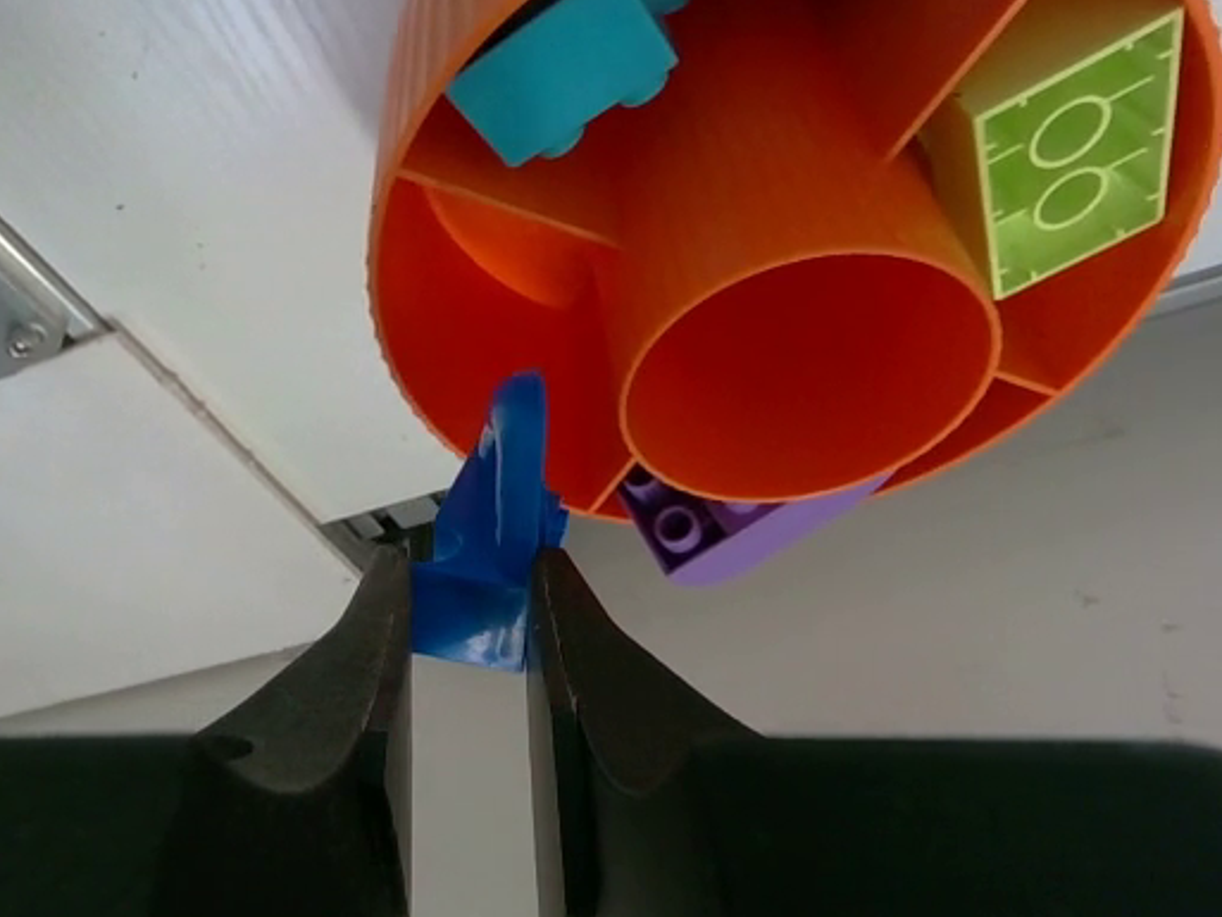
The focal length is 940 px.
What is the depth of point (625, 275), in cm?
15.9
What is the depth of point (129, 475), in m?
0.34
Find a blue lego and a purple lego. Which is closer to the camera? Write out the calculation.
Blue lego: at (594, 51), depth ~ 13.9 cm
Purple lego: at (703, 544), depth ~ 20.2 cm
Comparison: 13.9 < 20.2
Closer to the camera: blue lego
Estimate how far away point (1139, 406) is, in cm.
34.6
